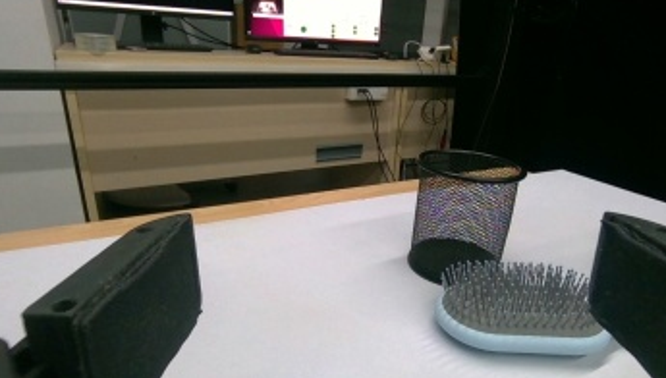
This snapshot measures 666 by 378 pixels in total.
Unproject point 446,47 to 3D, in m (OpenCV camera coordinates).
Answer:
(0.495, -0.613, 1.813)

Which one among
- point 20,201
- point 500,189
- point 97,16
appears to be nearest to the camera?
point 500,189

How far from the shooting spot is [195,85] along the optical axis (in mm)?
1092

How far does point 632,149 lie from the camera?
1275 millimetres

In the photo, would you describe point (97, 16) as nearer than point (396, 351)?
No

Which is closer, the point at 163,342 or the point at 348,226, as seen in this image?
the point at 163,342

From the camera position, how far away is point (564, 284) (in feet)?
0.968

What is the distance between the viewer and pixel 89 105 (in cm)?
128.4

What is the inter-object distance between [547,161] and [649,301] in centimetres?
169.9

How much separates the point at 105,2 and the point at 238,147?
70.4cm

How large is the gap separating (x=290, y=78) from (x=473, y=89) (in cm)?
74.0

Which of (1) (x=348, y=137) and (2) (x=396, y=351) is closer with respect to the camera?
(2) (x=396, y=351)

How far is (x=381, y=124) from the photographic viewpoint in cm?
176.2

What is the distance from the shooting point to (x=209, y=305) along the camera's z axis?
0.312 meters

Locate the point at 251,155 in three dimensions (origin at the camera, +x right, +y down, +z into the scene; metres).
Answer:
(-0.297, -0.124, 1.570)

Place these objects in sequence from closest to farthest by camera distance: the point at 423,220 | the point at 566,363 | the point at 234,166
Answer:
1. the point at 566,363
2. the point at 423,220
3. the point at 234,166

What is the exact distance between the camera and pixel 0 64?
44.52 inches

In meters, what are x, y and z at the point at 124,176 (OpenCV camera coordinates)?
(-0.682, -0.040, 1.399)

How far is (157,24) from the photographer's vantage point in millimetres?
1707

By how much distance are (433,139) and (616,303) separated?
1894mm

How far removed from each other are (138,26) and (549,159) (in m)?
1.772

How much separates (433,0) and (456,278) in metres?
6.192

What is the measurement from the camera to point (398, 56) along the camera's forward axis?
73.87 inches
